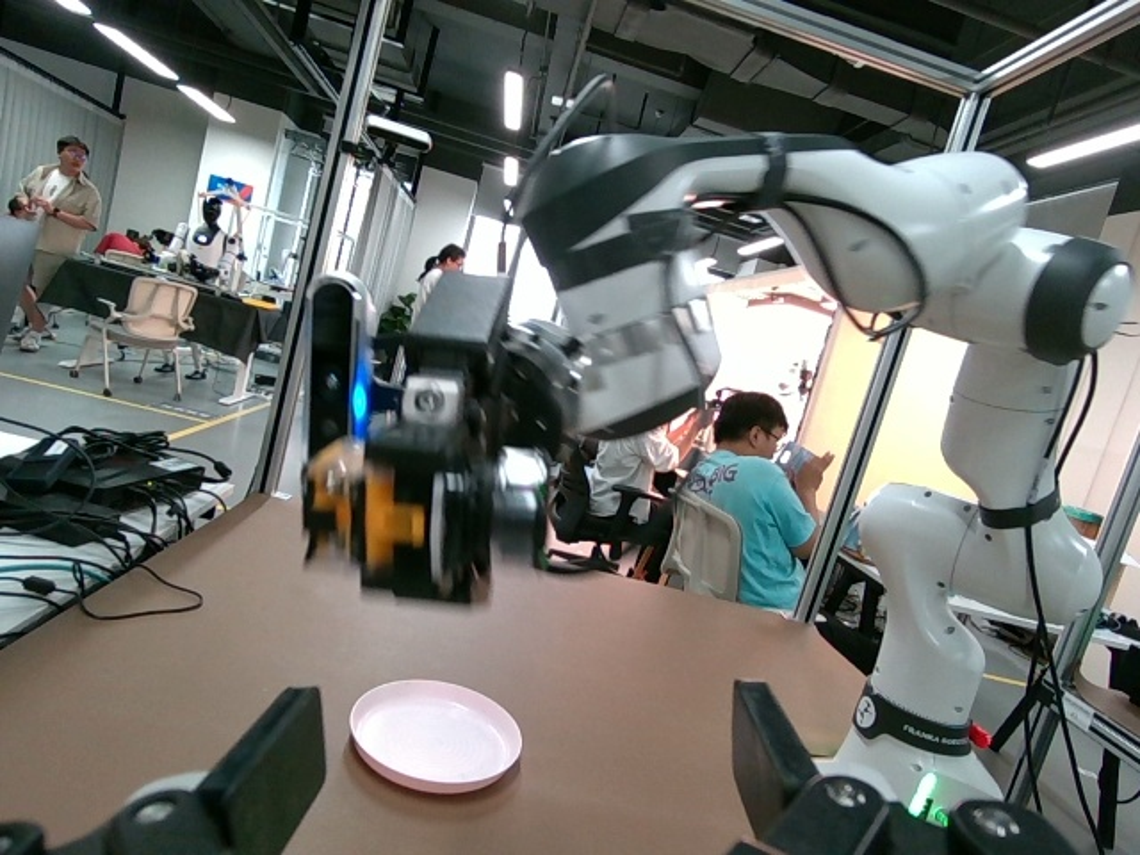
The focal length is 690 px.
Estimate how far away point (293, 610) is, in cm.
93.7
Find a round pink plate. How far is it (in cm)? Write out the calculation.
Location: (437, 738)
Endpoints: (353, 737), (521, 737)
Size in pixels = 521 - 353 = 168 px
Physical size ≈ 17.8 cm
Depth = focal length * physical size / size in pixels = 690 * 17.8 / 168 = 73.1 cm
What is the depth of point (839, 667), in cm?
131.2
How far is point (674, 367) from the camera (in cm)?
40.1
